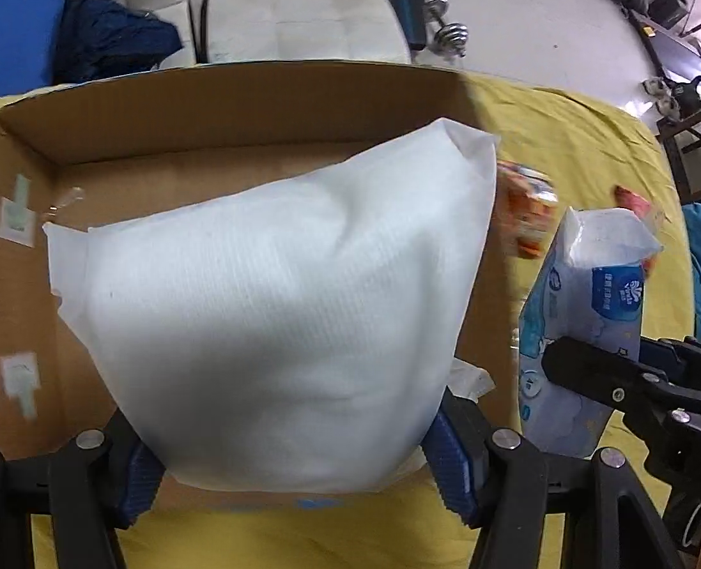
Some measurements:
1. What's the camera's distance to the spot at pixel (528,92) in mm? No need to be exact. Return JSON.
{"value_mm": 400}
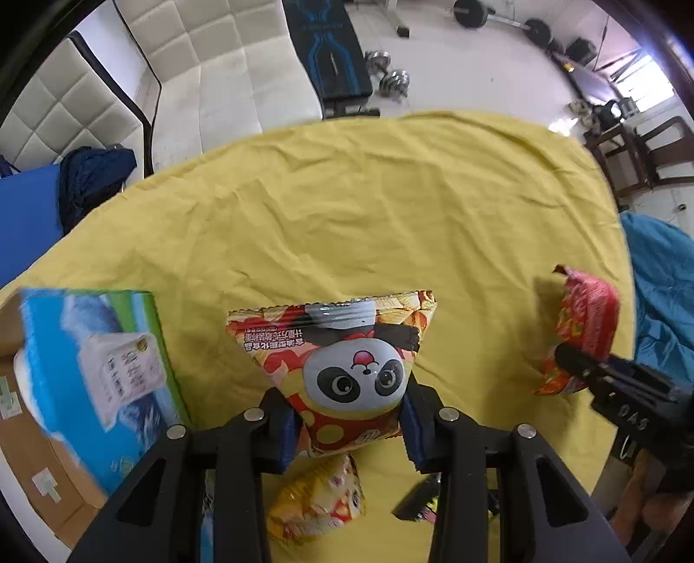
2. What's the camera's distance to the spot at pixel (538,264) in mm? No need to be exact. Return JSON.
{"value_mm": 176}
